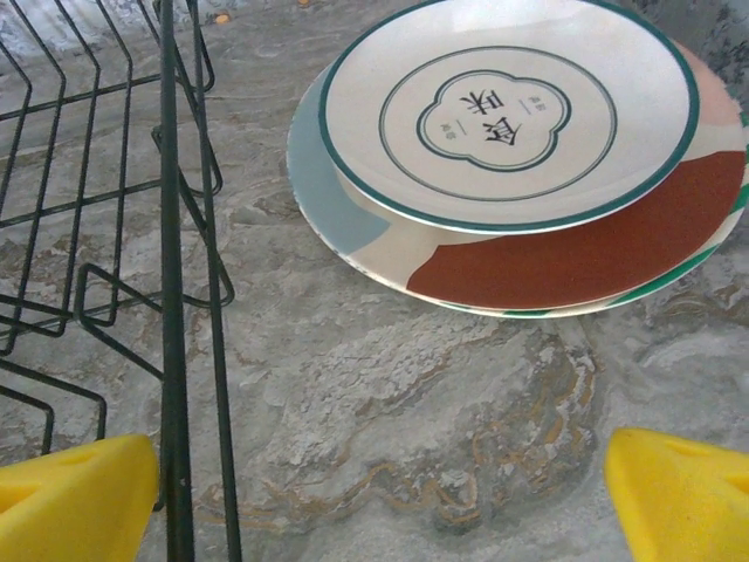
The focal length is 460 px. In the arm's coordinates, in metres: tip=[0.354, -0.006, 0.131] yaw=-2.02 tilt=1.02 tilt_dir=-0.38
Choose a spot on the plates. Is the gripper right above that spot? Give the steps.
Plates: at (504, 117)
Going straight down, the gripper lands at: (413, 514)
Offset right in the picture ≈ 0.067 m
Offset up in the picture ≈ 0.200 m
Picture right, in the arm's axes = (cos(yaw), sin(yaw)) = (cos(-2.02), sin(-2.02)) = (-0.434, -0.901)
Picture up, in the arm's axes = (-sin(yaw), cos(yaw)) = (0.901, -0.434)
Move = offset right × picture right + offset up × picture up = 0.067 × (-0.434, -0.901) + 0.200 × (0.901, -0.434) = (0.151, -0.147) m
Target = tip + move = (0.354, -0.006) + (0.151, -0.147) = (0.505, -0.153) m
Distance to move = √(0.151² + (-0.147)²) = 0.211 m
Lined up (within 0.02 m)? 0.211 ≥ 0.02, so no
